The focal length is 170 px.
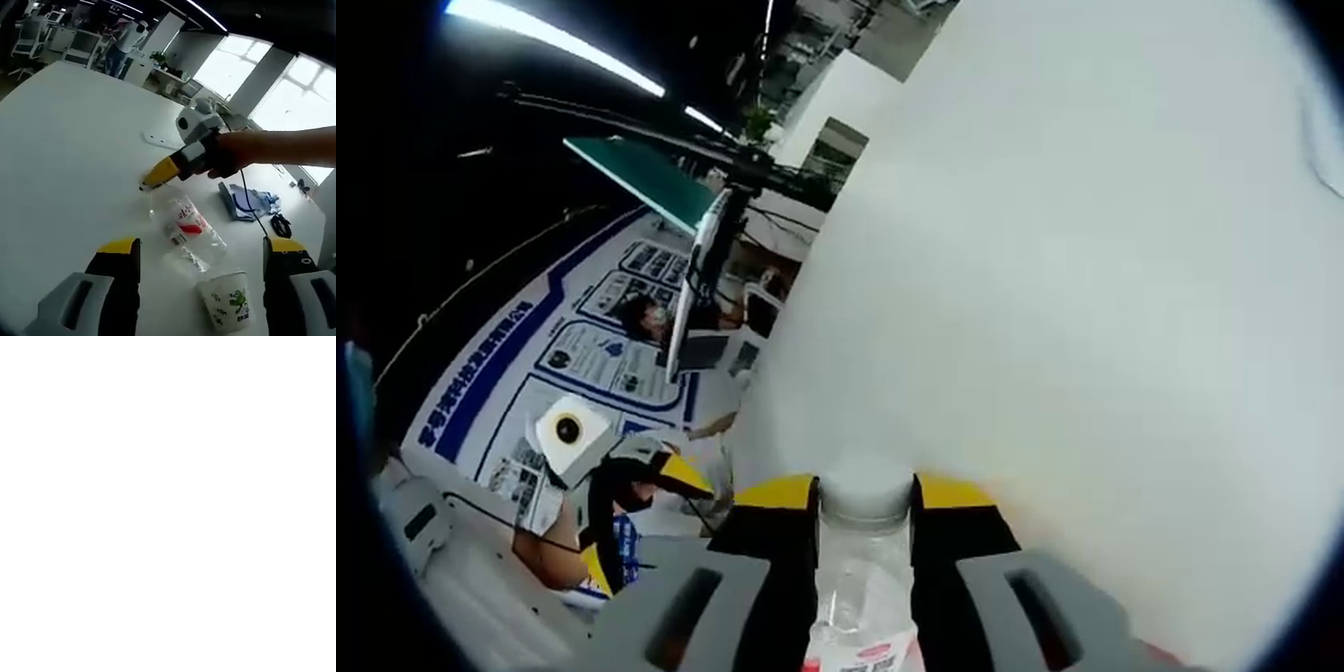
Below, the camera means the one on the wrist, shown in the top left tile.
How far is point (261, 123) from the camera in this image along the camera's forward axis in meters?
2.546

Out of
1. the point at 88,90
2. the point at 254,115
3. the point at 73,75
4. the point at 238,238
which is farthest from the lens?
the point at 254,115

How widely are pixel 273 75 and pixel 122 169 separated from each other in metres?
3.295

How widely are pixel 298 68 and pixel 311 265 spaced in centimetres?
340.7

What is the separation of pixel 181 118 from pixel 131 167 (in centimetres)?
14.1

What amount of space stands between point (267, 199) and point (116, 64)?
8.815 feet

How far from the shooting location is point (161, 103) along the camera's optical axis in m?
0.856

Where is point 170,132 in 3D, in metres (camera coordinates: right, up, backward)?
(0.005, 0.124, -0.583)

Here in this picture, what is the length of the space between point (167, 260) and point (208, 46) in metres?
5.421

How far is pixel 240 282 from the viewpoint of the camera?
0.155 meters

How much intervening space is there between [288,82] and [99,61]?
333.2cm

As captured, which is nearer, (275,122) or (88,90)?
(88,90)

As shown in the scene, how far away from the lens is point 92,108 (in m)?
0.433

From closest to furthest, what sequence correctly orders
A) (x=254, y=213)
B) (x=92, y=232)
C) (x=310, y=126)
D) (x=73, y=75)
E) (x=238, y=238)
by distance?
1. (x=92, y=232)
2. (x=238, y=238)
3. (x=254, y=213)
4. (x=73, y=75)
5. (x=310, y=126)

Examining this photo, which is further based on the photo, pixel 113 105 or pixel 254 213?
pixel 113 105

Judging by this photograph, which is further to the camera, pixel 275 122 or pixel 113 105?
pixel 275 122

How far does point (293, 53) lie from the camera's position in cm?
189.5

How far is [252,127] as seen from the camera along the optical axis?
8.691 ft

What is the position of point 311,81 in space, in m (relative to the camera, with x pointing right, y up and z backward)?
(2.290, 1.487, -1.701)

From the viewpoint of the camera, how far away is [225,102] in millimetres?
3197

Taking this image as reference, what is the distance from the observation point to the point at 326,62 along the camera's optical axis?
4.428 feet

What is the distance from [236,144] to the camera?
27.9 cm

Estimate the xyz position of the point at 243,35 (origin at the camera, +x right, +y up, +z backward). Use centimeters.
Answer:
(170.4, 337.6, -287.2)
